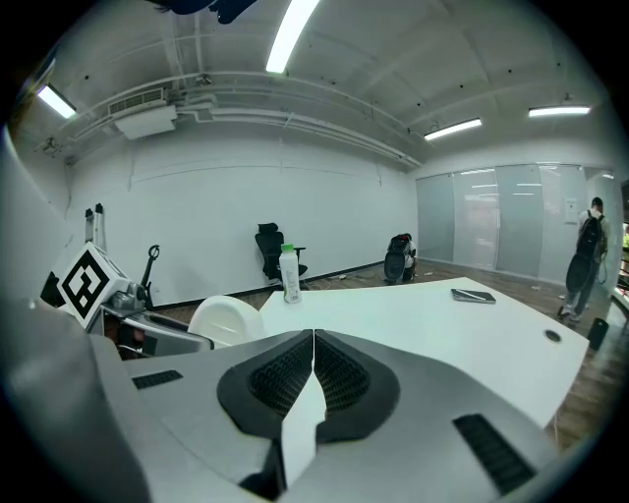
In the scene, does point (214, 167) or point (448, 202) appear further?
point (448, 202)

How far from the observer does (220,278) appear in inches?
82.56

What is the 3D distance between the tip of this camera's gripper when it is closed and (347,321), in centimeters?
32.3

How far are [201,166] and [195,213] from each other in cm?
74.8

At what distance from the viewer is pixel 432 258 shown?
352.5 centimetres

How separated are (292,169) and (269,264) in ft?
5.501

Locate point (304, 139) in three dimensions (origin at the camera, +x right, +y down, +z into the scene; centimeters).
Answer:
(-21.4, -215.9, 234.1)

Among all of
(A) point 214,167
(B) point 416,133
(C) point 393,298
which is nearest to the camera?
(C) point 393,298

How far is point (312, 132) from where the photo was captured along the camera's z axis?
80.85 inches

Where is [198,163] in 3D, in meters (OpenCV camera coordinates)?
(-1.809, -1.417, 1.695)

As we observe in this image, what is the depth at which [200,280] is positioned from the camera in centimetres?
195.3

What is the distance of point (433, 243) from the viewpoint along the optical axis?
3452mm

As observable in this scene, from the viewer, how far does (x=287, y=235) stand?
247.8 cm

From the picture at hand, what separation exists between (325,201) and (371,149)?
159.6cm

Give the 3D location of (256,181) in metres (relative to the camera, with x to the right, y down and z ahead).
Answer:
(-0.955, -1.191, 2.127)

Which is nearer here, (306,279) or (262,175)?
(262,175)

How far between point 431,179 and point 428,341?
465.1 centimetres

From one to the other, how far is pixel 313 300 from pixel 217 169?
8.195ft

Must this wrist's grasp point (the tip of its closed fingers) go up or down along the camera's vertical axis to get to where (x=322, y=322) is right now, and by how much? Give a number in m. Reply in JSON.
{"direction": "down", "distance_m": 0.134}

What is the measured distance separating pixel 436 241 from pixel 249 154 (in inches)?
187.40

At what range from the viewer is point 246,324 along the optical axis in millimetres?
149

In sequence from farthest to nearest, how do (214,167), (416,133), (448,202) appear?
(448,202)
(416,133)
(214,167)

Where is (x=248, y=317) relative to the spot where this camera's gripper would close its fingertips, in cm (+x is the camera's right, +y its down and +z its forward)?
(-7.1, 1.9, 4.9)

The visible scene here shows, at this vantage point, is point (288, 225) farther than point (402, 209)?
No

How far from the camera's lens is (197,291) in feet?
6.378

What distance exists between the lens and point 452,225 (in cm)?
291.6

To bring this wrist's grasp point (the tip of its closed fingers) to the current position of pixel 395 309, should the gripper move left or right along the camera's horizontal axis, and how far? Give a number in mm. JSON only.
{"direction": "right", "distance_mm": 256}
